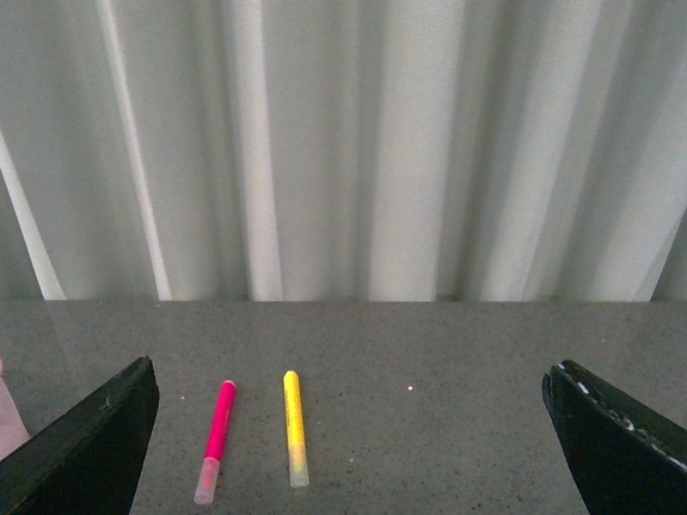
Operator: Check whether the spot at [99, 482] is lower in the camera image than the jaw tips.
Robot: Yes.
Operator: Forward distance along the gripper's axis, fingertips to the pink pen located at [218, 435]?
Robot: 0.226 meters.
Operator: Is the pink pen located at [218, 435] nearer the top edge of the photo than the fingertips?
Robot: No.
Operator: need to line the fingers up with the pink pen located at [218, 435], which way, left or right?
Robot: Left.
